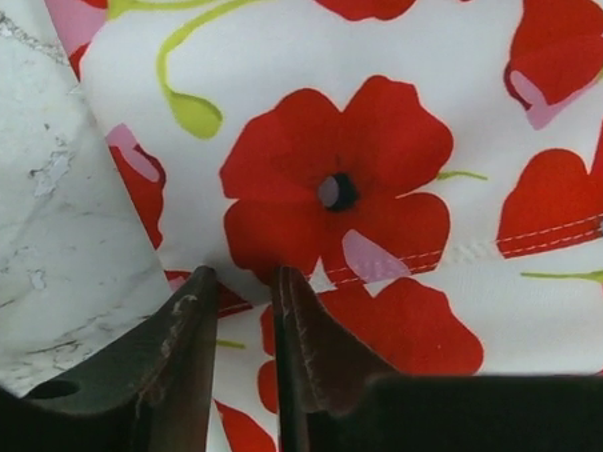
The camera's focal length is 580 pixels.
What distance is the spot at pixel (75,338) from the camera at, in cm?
It's roughly 15.7 cm from the lens.
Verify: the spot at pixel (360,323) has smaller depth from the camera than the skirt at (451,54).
No
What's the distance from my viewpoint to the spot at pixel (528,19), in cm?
Approximately 12.8 cm.
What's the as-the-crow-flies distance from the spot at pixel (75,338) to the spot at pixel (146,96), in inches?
Estimated: 2.9 in.
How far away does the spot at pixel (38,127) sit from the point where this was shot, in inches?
The depth is 5.0 in.
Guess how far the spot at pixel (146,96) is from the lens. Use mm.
It's 122 mm away.
